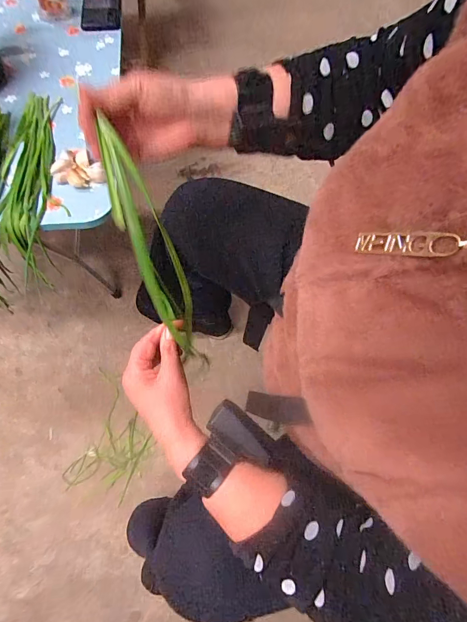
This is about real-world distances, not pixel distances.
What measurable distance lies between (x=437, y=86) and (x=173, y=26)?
6.756ft

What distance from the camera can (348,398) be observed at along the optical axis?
23.4 centimetres

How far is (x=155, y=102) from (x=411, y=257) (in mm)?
272

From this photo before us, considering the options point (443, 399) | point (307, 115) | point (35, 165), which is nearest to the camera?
point (443, 399)

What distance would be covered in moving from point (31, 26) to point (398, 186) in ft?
2.68

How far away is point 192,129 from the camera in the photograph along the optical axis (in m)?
0.39

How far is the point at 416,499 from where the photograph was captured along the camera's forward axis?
0.20m

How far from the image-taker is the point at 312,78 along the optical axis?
15.52 inches

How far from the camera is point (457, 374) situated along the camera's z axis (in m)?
0.19

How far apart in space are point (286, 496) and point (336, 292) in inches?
7.64

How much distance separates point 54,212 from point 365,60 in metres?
0.41

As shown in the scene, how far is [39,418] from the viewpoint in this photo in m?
0.81

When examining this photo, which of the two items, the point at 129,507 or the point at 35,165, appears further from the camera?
the point at 129,507

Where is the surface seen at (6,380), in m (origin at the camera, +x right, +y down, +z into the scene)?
(-0.596, 0.187, 0.845)

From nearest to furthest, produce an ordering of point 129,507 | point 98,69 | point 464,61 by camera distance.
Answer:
point 464,61
point 98,69
point 129,507

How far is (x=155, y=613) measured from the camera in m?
0.66

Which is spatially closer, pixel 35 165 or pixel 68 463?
pixel 35 165

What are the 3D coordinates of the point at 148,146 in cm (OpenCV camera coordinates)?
(-9.7, -16.8, 39.1)

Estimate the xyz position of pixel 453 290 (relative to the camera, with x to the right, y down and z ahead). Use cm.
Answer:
(10.8, -0.7, 20.8)

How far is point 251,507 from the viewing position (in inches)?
12.85

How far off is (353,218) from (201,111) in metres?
0.20

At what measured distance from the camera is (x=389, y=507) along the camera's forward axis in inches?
8.50

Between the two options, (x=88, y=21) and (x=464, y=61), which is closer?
(x=464, y=61)
